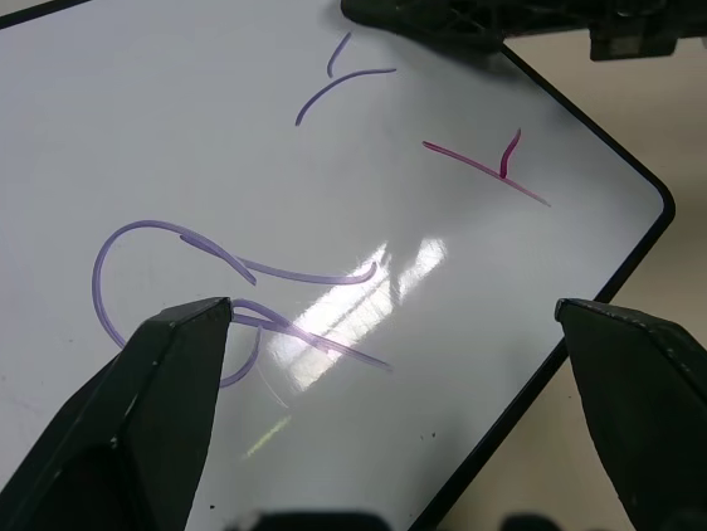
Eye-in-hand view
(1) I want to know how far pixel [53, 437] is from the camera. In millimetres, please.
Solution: I'd estimate 60 millimetres.
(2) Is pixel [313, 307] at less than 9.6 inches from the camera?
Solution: Yes
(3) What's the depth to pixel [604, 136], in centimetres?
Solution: Pixel [604, 136] sits about 21 centimetres away.
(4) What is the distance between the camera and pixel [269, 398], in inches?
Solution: Around 5 inches.
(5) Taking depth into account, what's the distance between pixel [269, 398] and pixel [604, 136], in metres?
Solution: Straight line: 0.18 metres.
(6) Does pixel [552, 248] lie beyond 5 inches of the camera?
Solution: Yes
